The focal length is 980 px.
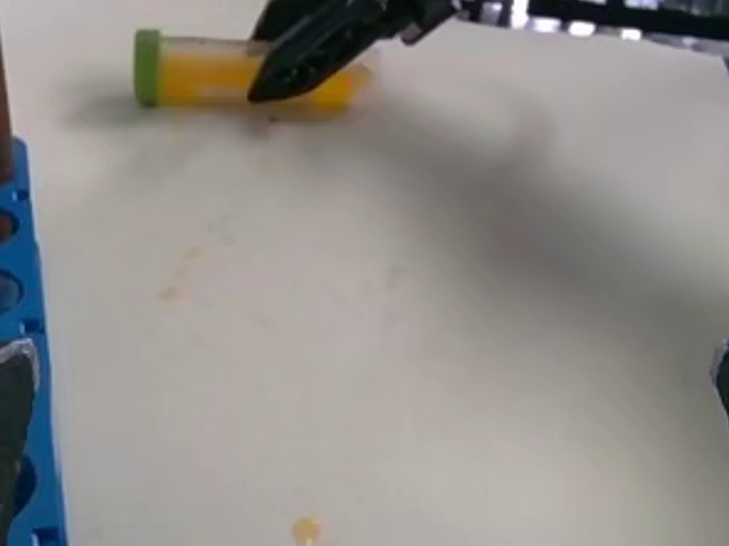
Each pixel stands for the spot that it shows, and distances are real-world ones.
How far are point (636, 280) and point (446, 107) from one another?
0.165 metres

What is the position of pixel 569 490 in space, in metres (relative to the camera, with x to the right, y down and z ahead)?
(0.053, 0.057, 0.260)

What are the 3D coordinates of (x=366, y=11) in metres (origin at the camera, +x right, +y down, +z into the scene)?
(0.001, -0.112, 0.420)

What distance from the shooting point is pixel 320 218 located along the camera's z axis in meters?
0.377

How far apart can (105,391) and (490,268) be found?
0.148m

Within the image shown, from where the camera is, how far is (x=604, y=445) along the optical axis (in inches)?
10.90

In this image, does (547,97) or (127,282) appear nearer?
(127,282)

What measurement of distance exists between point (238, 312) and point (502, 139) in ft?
0.622

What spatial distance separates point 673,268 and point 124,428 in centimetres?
21.3

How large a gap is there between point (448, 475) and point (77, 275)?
14.8 cm

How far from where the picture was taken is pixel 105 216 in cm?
36.5

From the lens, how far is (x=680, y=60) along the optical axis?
2.025 ft

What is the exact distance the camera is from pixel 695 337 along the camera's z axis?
33.0cm

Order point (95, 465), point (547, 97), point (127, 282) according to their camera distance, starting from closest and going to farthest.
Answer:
1. point (95, 465)
2. point (127, 282)
3. point (547, 97)

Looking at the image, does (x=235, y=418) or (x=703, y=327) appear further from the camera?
(x=703, y=327)

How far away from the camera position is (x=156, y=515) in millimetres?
238

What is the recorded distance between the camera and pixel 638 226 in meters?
0.396

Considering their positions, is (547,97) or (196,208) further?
(547,97)

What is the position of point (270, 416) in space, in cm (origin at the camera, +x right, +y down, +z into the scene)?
(-2.7, 4.0, 27.5)

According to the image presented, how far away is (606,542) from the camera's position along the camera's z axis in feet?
0.804

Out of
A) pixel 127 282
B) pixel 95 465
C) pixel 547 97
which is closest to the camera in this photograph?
pixel 95 465

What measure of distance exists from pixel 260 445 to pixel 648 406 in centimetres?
11.6

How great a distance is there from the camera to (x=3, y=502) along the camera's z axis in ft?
0.287
